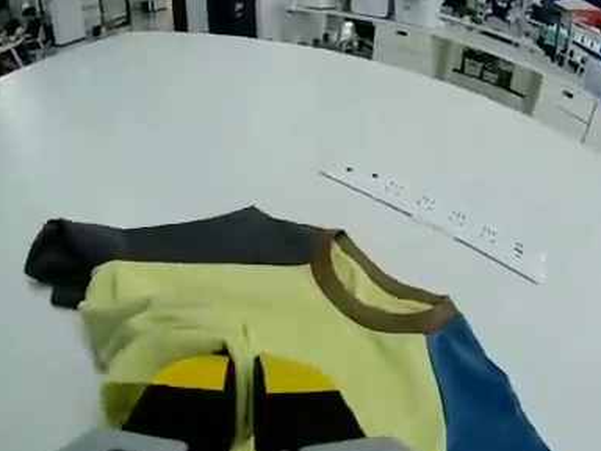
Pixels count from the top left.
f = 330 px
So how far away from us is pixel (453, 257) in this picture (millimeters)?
around 306 mm
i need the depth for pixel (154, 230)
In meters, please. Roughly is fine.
around 0.30 m
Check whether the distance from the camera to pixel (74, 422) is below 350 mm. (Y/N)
Y
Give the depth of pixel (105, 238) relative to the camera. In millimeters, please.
around 258 mm
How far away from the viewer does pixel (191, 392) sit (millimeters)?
around 81 mm
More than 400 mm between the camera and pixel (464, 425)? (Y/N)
N
